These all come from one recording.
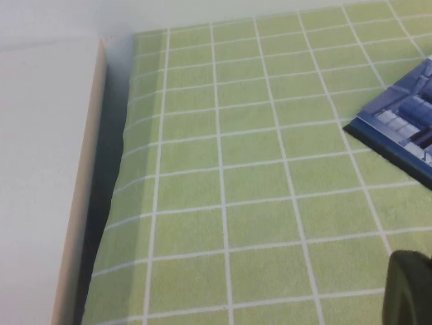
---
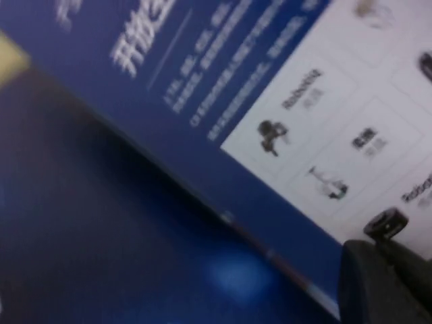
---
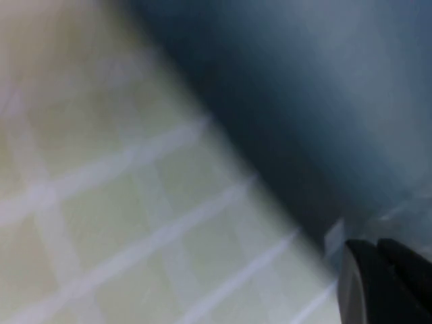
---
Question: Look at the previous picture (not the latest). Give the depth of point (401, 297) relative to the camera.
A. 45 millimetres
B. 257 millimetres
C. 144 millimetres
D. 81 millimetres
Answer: D. 81 millimetres

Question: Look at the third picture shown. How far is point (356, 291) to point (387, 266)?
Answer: 9 millimetres

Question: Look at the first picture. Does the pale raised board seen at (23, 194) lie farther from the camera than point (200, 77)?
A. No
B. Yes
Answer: A. No

